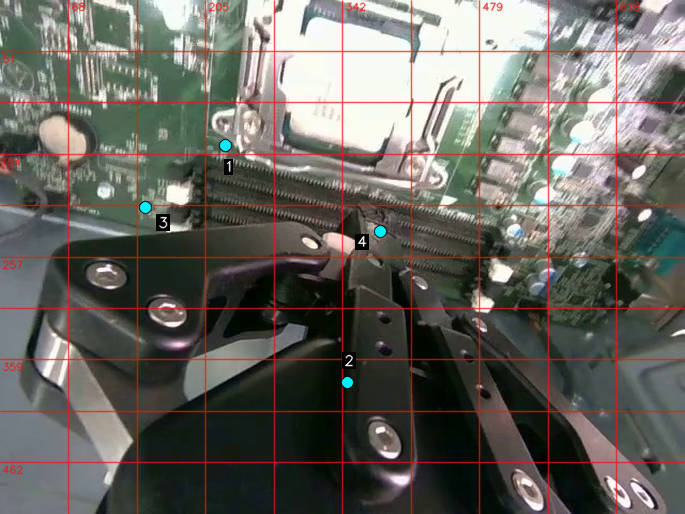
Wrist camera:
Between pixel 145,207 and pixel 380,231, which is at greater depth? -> pixel 145,207
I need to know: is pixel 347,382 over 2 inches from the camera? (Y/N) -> Y
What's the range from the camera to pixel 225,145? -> 7.2 inches
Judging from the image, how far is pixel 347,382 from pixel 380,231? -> 3.0 inches
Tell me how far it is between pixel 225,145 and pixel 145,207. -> 2.2 inches
